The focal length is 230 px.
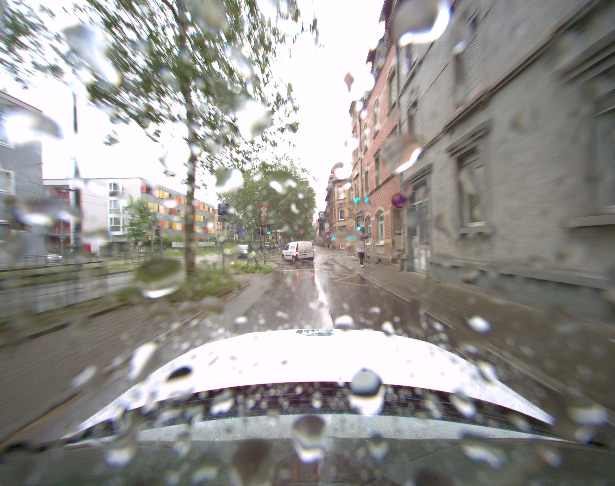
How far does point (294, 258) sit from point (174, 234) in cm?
3781

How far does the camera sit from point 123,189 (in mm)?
37201

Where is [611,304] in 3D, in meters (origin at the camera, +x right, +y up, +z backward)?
(4.38, -0.91, -3.36)

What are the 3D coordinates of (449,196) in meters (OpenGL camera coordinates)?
(4.27, 1.38, -7.13)

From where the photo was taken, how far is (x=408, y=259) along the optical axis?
1021cm

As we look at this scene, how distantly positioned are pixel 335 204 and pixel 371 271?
28.4m

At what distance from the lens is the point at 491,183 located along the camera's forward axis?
18.0 feet

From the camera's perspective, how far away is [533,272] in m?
4.36

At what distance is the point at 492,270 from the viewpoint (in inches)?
211

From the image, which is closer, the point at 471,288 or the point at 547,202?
the point at 547,202

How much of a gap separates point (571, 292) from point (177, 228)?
54.5m

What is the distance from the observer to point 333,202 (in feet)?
130

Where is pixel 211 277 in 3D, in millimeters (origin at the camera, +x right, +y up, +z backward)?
(-3278, -1171, -7542)

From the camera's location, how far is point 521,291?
184 inches

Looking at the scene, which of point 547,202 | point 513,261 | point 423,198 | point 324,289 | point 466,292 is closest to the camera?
point 547,202

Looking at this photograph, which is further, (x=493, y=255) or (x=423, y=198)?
(x=423, y=198)

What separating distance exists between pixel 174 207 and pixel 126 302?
48.2 meters

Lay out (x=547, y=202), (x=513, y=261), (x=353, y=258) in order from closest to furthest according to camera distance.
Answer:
(x=547, y=202) → (x=513, y=261) → (x=353, y=258)

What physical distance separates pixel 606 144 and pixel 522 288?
2677mm

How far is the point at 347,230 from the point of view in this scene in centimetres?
3541

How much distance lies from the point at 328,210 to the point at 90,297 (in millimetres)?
48596

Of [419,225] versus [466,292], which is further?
[419,225]

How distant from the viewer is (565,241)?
12.8ft
